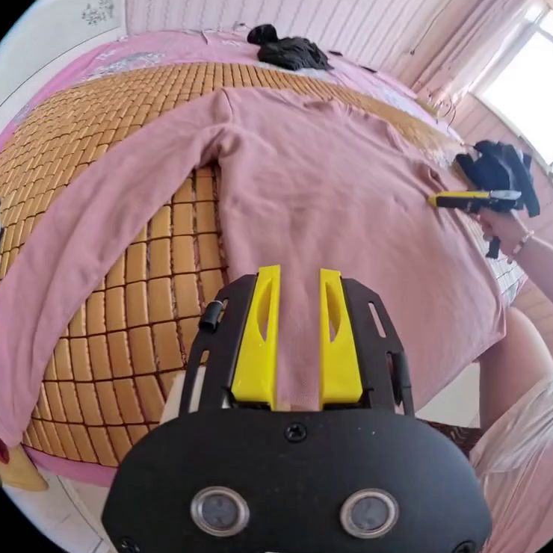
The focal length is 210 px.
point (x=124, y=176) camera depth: 8.4 in
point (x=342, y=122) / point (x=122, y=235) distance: 19.3 in
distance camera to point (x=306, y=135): 13.1 in
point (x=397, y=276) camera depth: 9.8 in
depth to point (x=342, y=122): 15.6 in
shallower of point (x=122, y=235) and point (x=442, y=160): point (x=122, y=235)
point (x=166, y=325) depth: 7.0 in
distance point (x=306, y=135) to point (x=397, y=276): 11.6 in
